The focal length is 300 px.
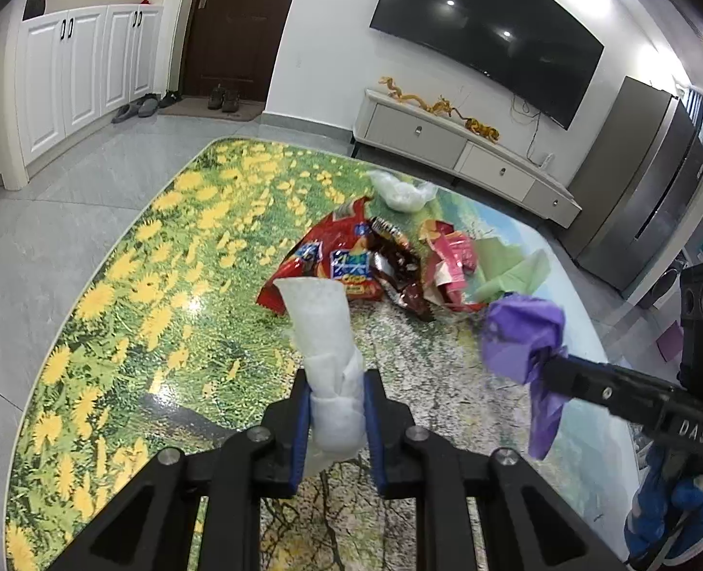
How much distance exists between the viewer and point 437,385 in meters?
0.195

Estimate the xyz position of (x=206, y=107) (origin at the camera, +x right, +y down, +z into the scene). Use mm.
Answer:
(-1094, -1393, 1795)

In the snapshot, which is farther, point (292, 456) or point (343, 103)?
point (343, 103)

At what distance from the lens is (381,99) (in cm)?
140.7

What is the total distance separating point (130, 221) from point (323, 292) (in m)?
1.086

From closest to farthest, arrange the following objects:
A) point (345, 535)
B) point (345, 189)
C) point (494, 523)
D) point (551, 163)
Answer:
point (494, 523)
point (345, 535)
point (345, 189)
point (551, 163)

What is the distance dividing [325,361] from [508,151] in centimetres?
218.3

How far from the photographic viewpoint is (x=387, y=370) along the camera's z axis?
0.193 metres

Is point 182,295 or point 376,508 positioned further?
point 182,295

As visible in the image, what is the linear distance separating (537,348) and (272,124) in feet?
6.864

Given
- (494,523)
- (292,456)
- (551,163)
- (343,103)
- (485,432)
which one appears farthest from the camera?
(551,163)

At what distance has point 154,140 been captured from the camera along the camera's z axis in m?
1.285

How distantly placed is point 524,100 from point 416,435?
2313 millimetres

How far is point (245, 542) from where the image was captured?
3.9 centimetres

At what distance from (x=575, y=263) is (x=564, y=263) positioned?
9.79 inches

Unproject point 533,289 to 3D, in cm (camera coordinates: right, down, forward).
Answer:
(14.9, 0.2, 21.2)

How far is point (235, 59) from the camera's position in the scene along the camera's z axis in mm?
1781

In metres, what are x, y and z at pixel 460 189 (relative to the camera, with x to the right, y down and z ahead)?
(0.746, -0.657, 1.859)

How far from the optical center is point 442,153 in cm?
163.7

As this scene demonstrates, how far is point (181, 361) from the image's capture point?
152mm

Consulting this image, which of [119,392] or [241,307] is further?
[241,307]

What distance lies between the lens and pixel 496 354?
0.133 meters

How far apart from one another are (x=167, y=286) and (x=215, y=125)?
1.905m
